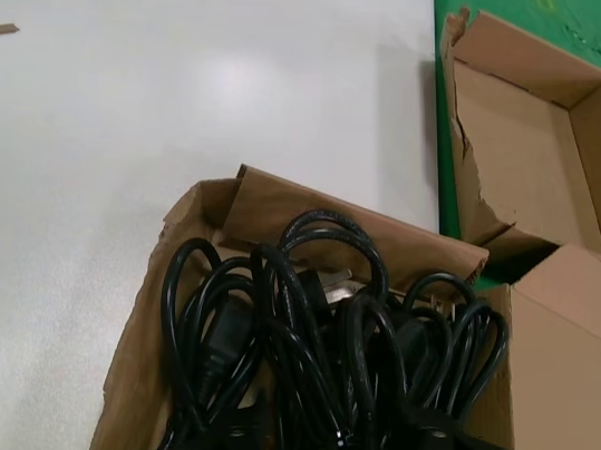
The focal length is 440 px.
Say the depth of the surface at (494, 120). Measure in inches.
~17.5 inches

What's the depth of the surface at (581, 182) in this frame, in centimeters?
~45.4 centimeters

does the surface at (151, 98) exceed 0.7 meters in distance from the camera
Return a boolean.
false

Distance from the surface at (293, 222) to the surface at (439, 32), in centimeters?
~35.3 centimeters

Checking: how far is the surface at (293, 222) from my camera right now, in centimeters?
~24.7 centimeters

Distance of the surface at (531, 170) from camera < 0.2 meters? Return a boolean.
false

